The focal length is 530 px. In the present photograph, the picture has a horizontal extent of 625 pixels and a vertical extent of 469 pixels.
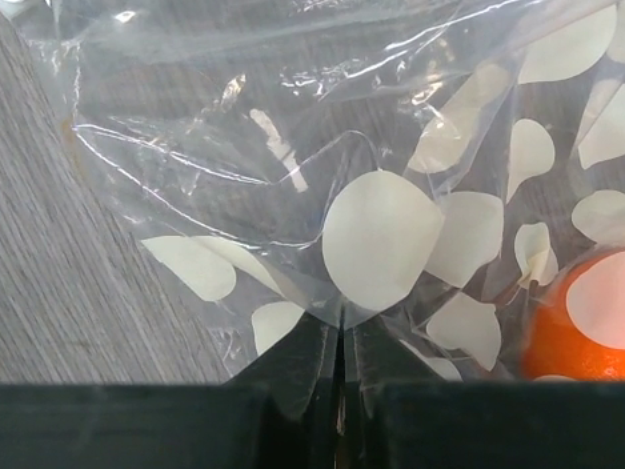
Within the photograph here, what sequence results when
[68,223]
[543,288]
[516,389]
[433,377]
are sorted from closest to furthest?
[516,389] < [433,377] < [543,288] < [68,223]

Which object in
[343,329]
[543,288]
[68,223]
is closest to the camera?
[343,329]

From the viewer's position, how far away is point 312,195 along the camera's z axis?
17.7cm

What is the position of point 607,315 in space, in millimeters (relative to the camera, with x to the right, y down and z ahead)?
(78, 21, 133)

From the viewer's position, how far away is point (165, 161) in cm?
17.4

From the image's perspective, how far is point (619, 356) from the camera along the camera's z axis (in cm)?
12.9

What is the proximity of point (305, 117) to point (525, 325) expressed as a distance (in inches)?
3.81

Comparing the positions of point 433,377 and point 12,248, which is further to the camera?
point 12,248

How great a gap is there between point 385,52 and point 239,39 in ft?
0.156

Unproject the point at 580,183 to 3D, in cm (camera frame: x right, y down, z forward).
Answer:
(9.2, -1.8, 17.4)

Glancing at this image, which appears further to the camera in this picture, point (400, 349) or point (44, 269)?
point (44, 269)

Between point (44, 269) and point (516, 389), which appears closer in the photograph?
point (516, 389)

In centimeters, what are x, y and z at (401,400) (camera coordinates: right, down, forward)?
(0.6, 1.1, 3.4)

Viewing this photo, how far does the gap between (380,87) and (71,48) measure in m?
0.098

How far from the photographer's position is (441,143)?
0.569 ft

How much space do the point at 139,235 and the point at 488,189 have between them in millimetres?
118

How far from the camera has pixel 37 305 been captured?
18.8 cm

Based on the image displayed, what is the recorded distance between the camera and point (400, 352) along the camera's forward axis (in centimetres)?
9.5

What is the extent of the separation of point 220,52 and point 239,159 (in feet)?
0.113

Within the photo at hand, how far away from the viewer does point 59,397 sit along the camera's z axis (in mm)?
36

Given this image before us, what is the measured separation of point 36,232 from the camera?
18.3 centimetres

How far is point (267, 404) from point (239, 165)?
144mm

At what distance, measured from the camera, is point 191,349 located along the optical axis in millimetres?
191
